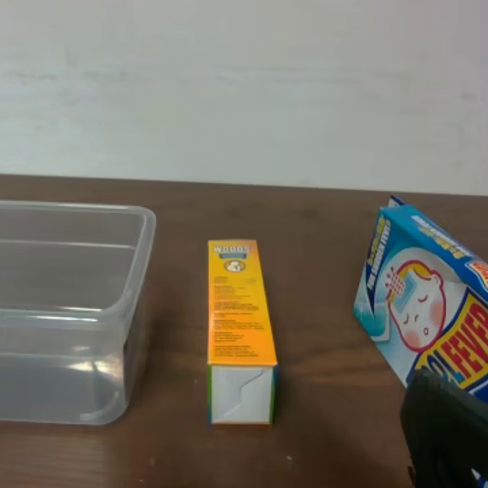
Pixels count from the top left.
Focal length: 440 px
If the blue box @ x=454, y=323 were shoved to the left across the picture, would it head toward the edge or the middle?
The middle
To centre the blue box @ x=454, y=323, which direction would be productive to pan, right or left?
Right
